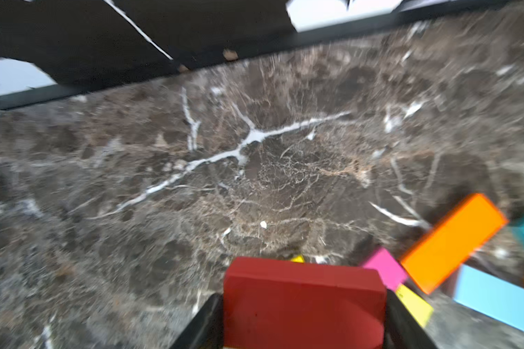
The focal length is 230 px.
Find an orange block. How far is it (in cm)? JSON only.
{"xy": [475, 220], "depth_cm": 19.5}
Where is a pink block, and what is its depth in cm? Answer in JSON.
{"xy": [385, 260], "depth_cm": 19.5}
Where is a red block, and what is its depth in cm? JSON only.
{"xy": [300, 310], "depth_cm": 8.6}
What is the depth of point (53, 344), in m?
0.222
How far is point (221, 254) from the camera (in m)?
0.223
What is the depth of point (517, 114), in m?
0.222
